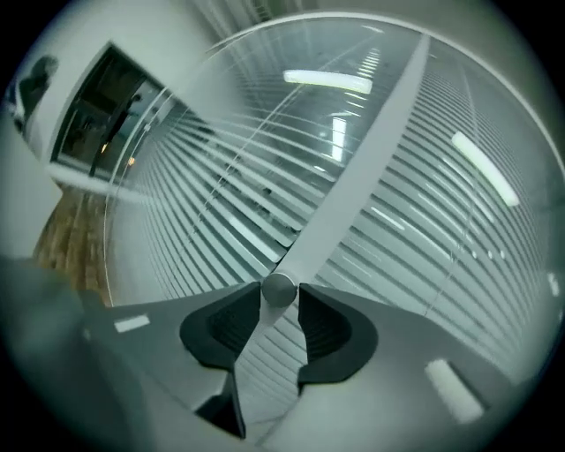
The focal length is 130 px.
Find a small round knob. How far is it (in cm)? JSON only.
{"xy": [279, 288], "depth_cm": 8.9}
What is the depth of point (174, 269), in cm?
20.8
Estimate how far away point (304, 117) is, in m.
0.171
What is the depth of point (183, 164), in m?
0.257
